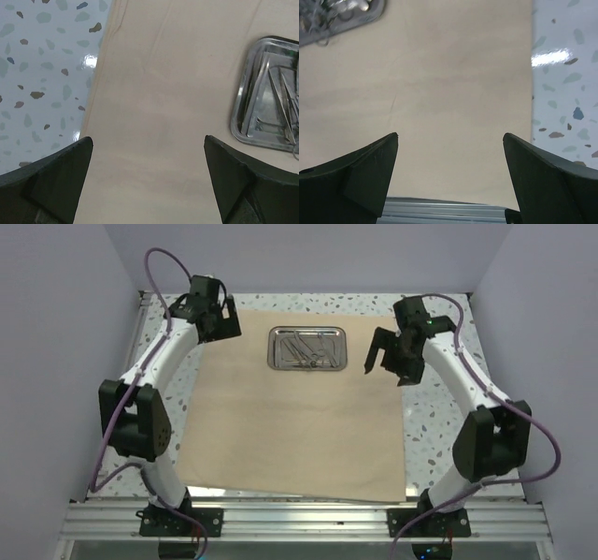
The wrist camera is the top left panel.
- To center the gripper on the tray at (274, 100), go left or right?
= right
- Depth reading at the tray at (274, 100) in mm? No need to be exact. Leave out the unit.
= 298
